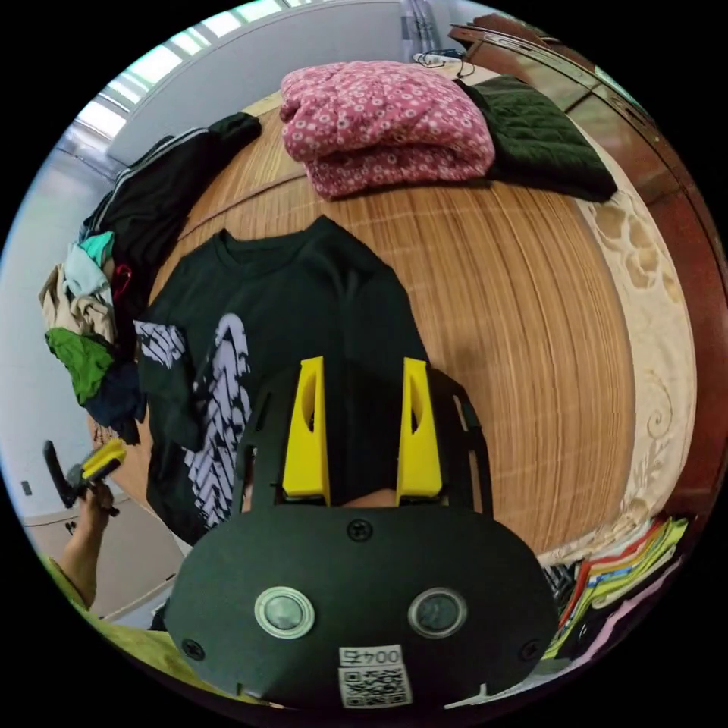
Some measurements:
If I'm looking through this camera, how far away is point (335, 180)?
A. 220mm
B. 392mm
A
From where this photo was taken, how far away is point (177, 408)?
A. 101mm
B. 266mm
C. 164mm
B
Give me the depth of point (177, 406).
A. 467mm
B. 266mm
B
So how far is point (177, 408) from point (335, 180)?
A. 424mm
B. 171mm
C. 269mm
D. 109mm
A
